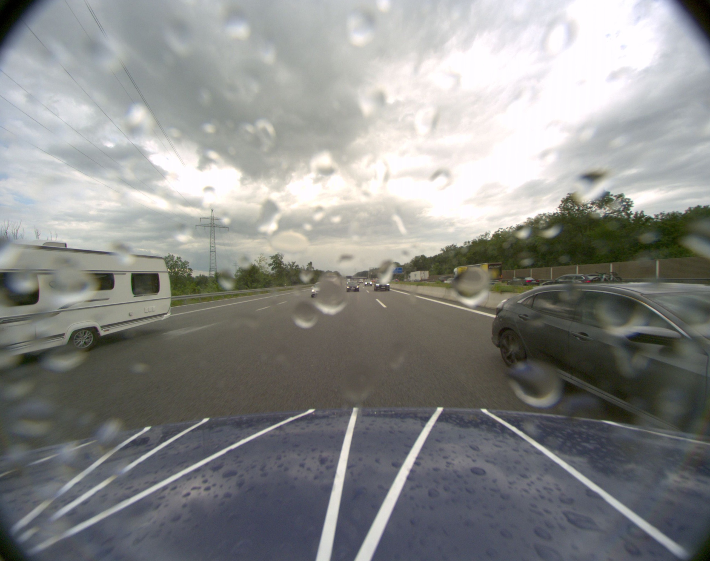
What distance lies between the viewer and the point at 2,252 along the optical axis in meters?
4.64

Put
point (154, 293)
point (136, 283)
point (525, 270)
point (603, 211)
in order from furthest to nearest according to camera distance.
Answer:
point (525, 270), point (603, 211), point (154, 293), point (136, 283)

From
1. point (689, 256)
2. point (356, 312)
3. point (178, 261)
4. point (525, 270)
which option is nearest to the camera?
point (356, 312)

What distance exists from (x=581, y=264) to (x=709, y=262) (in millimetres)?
23249

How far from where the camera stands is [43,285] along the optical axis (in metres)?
5.29

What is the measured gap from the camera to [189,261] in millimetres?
58433

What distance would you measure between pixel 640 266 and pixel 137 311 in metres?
46.3

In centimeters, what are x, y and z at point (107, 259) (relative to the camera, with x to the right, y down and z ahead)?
(-661, -63, 663)

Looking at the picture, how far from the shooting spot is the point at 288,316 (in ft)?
39.1

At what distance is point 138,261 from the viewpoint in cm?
757

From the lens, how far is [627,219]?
3547cm

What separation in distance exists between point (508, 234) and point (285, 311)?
60352 millimetres

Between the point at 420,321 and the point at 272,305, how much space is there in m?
12.2

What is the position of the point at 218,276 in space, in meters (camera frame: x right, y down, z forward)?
(-22.06, -1.09, 39.98)

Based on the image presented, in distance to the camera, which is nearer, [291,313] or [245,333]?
[245,333]

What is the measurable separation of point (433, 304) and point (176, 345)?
13.1 m

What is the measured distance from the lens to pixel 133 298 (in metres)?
7.35

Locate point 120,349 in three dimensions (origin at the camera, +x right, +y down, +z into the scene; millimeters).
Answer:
(-6452, 1797, 6804)

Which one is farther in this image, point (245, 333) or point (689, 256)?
point (689, 256)

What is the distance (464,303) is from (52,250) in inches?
642

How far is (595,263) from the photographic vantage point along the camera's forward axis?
4162 centimetres

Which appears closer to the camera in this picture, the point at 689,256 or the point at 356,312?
the point at 356,312

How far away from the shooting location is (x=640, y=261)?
2979 cm
